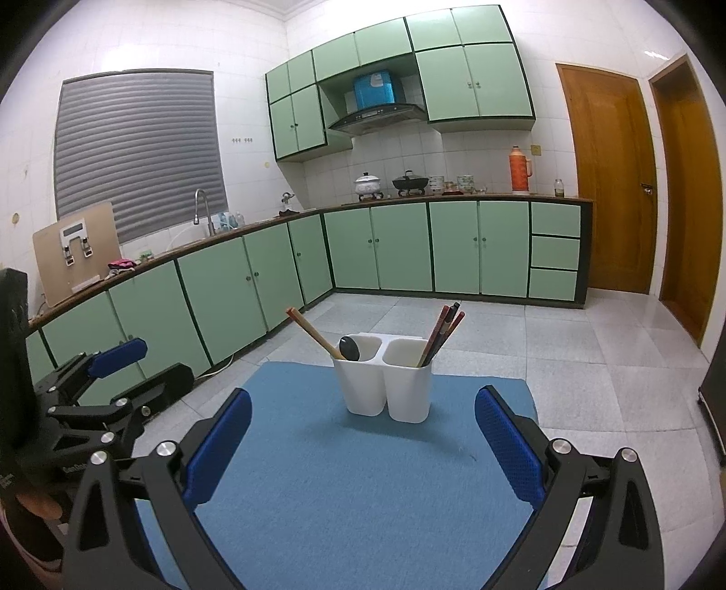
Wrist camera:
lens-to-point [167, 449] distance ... 6.3 cm
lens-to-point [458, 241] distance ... 188.5 cm
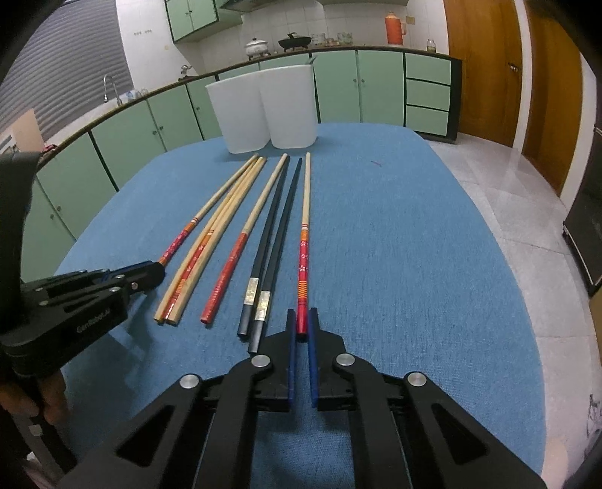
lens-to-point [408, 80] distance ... 124.8 cm
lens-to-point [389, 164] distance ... 24.4 cm
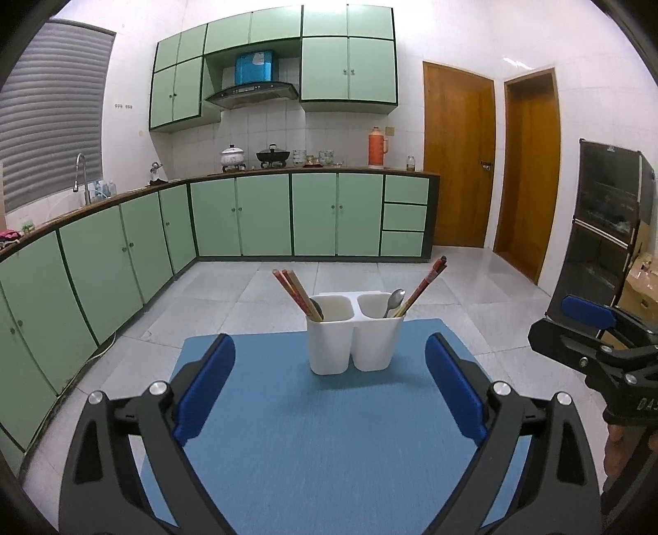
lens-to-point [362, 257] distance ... 216.1 cm
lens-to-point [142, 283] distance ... 135.2 cm
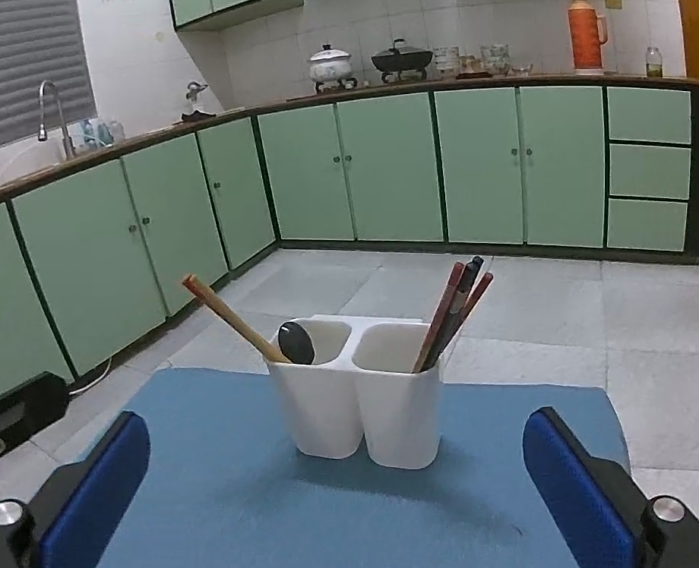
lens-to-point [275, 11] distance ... 245.3 cm
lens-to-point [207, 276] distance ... 205.2 cm
